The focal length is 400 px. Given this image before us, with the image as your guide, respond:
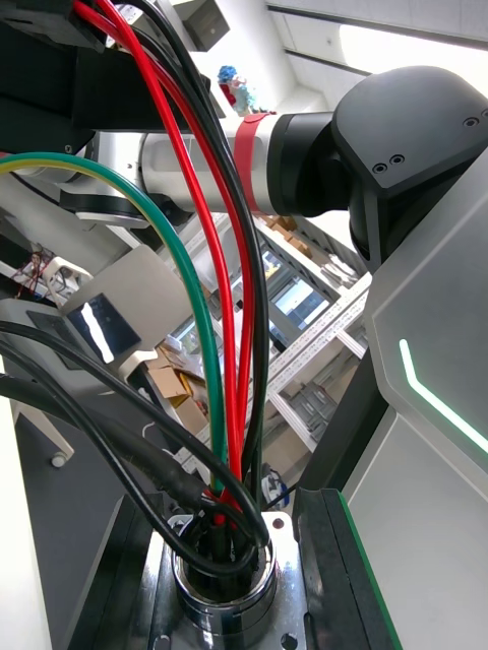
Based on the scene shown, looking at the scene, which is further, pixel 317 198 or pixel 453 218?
pixel 317 198

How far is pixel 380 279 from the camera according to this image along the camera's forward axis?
0.235m

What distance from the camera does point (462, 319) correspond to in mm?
180

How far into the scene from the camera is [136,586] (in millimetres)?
85

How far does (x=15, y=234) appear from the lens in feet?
7.619

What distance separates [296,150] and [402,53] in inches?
120.26

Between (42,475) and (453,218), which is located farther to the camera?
(42,475)

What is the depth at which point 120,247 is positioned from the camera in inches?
119.06

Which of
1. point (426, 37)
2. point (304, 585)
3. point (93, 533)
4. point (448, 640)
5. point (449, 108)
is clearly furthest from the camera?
point (426, 37)

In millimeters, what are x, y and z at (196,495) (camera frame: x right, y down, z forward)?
(-11, 42, 96)

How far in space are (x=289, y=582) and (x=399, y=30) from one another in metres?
3.338

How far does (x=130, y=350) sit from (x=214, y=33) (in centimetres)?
200.4

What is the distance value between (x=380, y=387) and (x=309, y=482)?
3.43 inches

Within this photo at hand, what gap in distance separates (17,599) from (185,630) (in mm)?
483

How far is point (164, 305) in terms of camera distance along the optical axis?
72.12 inches

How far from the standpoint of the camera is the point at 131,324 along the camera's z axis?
1782 millimetres

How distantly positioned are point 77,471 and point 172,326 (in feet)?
2.711

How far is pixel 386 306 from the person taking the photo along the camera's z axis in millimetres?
209

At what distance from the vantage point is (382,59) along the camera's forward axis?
282.3 cm

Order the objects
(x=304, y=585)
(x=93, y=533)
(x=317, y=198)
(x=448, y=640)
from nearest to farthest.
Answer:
(x=304, y=585)
(x=448, y=640)
(x=317, y=198)
(x=93, y=533)

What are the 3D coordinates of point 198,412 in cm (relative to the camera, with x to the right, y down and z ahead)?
(-32.1, 68.7, 306.4)

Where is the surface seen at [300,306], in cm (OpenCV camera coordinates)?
(47.9, -14.0, 321.1)

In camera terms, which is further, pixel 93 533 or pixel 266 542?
pixel 93 533
